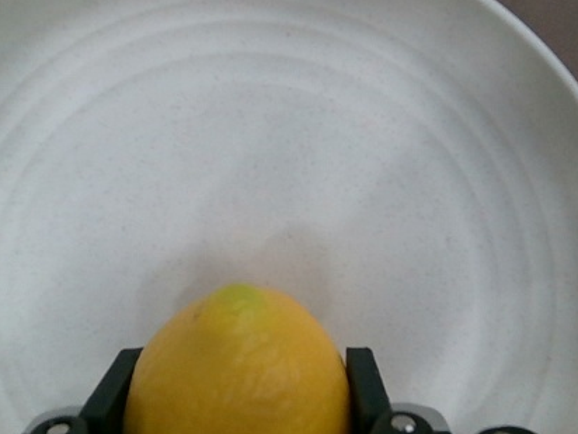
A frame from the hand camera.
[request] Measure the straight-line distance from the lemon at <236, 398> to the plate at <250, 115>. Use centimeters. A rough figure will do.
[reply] Approximately 8 cm.
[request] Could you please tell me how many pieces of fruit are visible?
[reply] There is one piece of fruit visible.
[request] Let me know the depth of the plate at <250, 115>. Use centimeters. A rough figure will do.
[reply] 15 cm from the camera.
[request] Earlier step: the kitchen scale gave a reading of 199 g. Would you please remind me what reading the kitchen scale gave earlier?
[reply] The kitchen scale gave a reading of 199 g.
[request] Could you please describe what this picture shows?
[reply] A yellow, lemon-like fruit is held between the black fingers of a gripper above a pale, speckled plate with ringed ridges.
